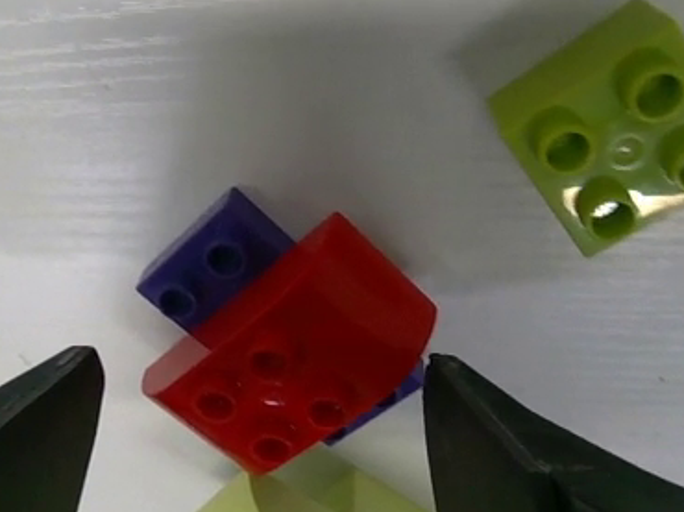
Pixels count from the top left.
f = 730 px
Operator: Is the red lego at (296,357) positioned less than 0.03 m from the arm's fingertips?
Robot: Yes.
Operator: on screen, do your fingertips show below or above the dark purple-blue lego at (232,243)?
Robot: Below.
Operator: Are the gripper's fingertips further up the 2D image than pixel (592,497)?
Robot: Yes.
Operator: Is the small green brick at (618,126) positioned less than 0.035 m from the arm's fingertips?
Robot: No.
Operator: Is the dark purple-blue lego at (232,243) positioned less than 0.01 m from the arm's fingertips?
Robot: No.
